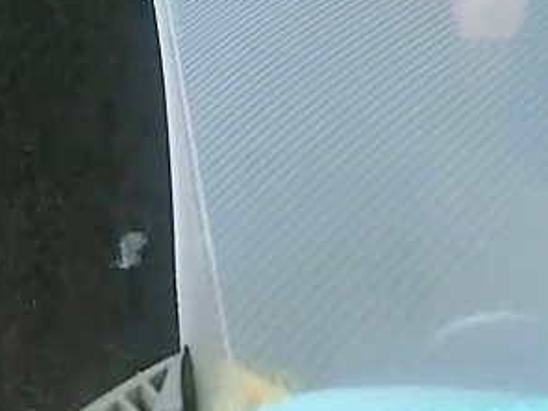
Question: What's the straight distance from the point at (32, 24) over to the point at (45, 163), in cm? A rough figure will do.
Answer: They're about 5 cm apart.

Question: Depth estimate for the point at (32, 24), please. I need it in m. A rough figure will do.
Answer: 0.32 m or so.

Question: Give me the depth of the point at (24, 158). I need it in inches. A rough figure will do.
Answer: Roughly 12 in from the viewpoint.

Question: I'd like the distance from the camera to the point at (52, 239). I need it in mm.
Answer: Depth: 299 mm.

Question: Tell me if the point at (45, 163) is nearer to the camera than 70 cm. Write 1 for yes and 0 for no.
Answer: 1

